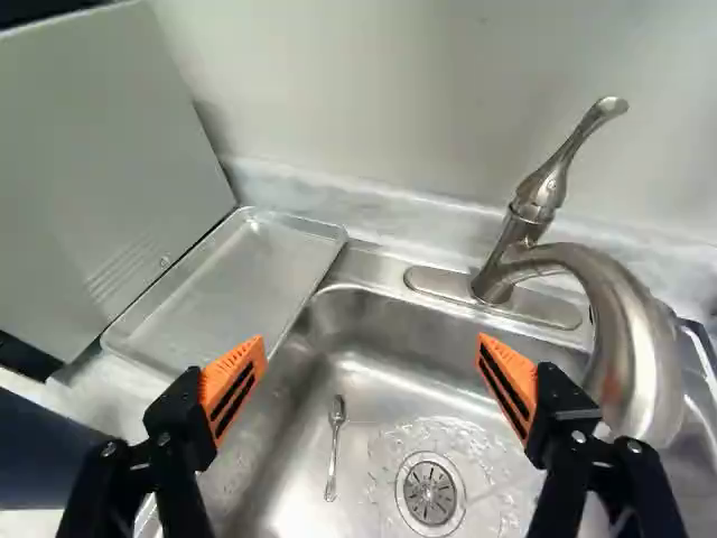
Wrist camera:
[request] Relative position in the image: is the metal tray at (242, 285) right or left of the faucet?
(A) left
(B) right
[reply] (A)
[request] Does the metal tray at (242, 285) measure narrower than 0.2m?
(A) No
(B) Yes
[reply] (A)
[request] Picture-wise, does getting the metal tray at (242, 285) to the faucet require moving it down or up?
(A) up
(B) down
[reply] (B)
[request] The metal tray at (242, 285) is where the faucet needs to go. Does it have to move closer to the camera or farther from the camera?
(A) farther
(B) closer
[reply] (A)
